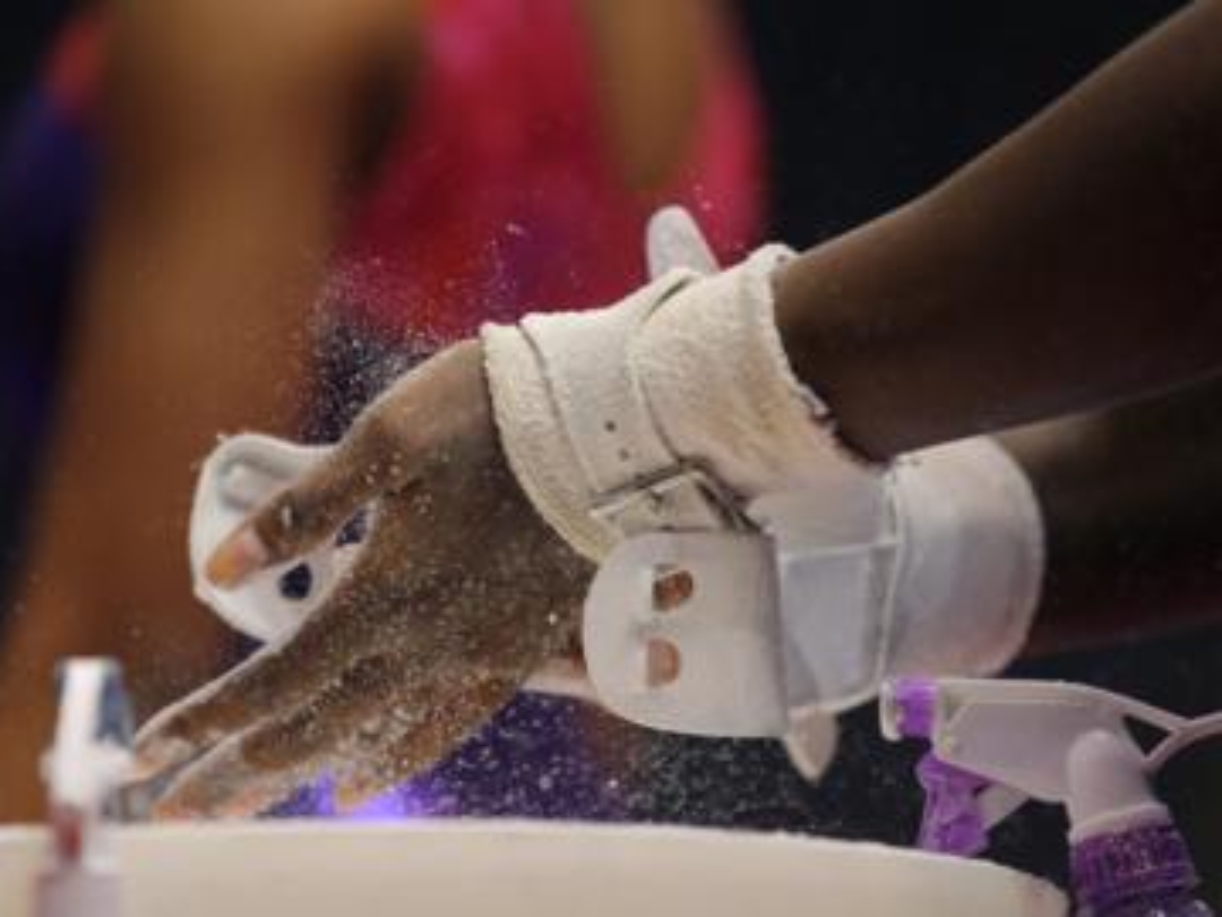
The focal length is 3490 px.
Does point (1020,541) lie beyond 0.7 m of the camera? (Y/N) Y
